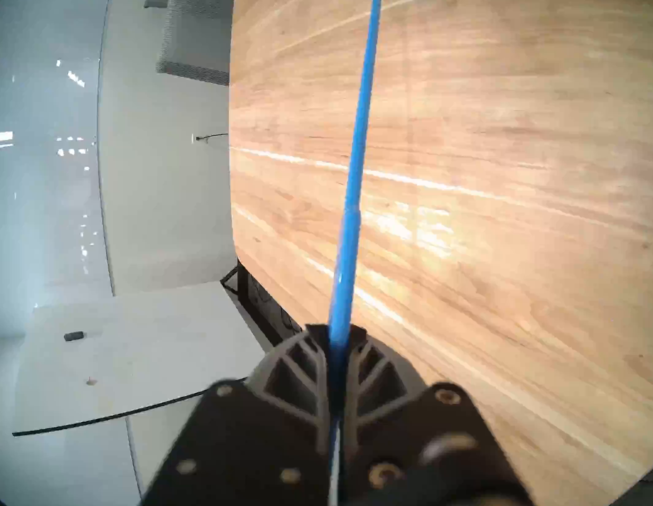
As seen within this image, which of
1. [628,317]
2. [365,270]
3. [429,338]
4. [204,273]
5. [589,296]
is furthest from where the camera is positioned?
[204,273]

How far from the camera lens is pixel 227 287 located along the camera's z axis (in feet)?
9.05

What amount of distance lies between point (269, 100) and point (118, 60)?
2.10m

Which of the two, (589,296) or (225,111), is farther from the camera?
(225,111)

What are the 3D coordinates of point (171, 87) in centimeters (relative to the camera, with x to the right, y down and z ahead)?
(-116.9, -124.1, 208.1)

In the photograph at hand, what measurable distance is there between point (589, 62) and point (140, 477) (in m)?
2.05

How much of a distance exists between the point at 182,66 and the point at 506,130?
1059mm

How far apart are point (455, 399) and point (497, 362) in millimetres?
233

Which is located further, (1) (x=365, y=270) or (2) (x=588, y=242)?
(1) (x=365, y=270)

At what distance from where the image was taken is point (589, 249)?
188 mm

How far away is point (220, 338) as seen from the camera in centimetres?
197.0

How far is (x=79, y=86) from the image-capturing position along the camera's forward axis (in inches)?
67.95

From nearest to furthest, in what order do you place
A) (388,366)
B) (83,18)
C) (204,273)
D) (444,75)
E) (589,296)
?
1. (388,366)
2. (589,296)
3. (444,75)
4. (83,18)
5. (204,273)

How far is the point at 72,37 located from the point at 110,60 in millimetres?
333

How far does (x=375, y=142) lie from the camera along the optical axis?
1.169 ft

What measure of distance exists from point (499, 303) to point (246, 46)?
30.09 inches

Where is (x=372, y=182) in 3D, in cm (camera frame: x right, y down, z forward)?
(5.8, -8.9, 37.0)

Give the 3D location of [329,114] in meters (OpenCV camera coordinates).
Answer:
(0.004, -0.203, 0.426)

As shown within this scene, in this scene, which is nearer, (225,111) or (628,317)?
(628,317)

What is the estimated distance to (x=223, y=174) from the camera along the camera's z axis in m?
2.54

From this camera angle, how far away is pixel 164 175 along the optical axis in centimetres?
229.2

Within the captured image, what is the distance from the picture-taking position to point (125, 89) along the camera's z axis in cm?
191.2

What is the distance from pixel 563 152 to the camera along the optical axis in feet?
0.64
